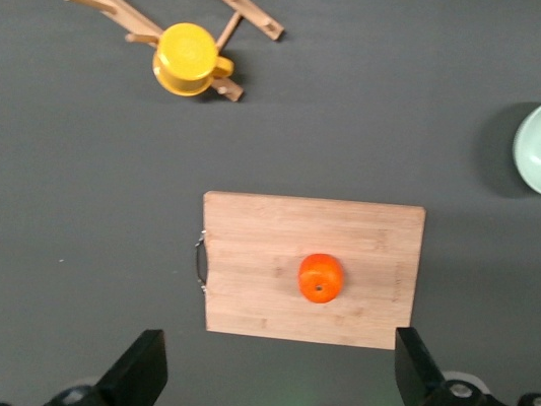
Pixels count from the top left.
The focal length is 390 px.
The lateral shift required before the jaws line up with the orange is 2.9 centimetres to the right.
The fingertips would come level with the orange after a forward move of 39.2 centimetres.
